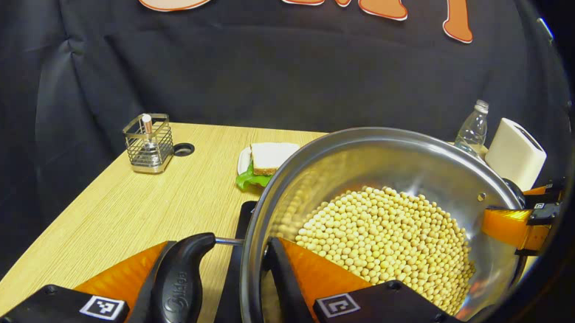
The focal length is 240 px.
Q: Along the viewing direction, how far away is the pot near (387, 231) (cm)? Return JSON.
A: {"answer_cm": 20.4}
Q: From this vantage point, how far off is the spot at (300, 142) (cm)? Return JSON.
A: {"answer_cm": 59.0}
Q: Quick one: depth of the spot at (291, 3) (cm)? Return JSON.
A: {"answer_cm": 44.2}
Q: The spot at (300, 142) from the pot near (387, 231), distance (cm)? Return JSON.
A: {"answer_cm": 41.3}
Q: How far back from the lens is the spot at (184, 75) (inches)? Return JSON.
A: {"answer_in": 21.9}
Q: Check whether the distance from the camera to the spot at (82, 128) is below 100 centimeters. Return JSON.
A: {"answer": true}
